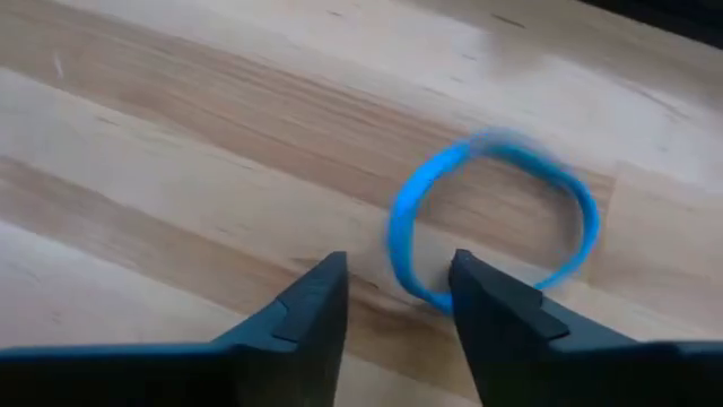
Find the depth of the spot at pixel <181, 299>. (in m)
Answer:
0.108
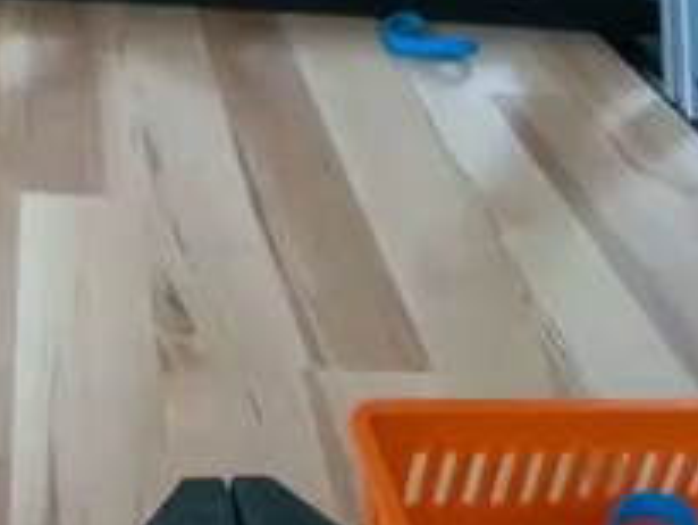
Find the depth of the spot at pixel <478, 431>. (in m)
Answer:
0.255
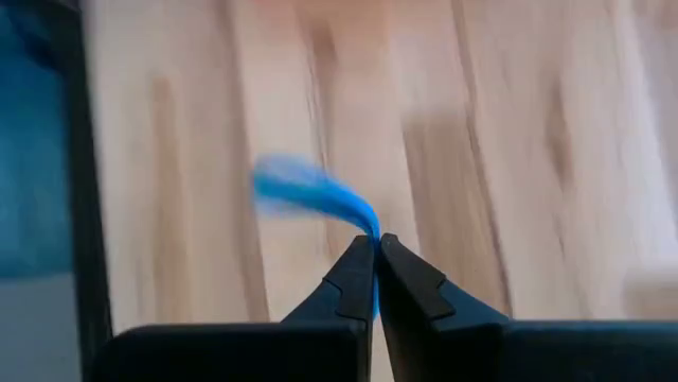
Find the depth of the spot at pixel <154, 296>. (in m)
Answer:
0.194
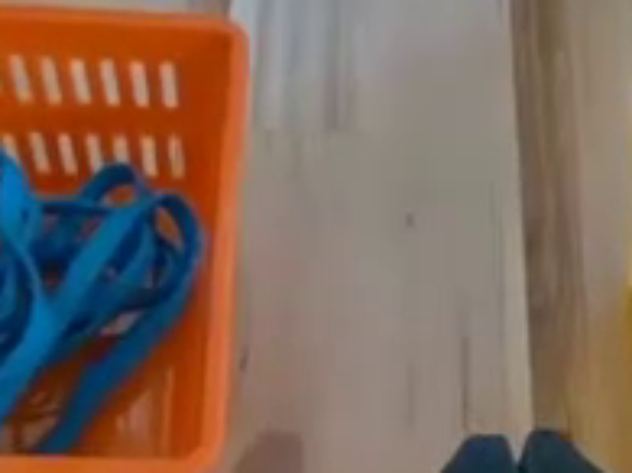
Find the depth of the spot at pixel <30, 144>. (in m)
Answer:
0.279
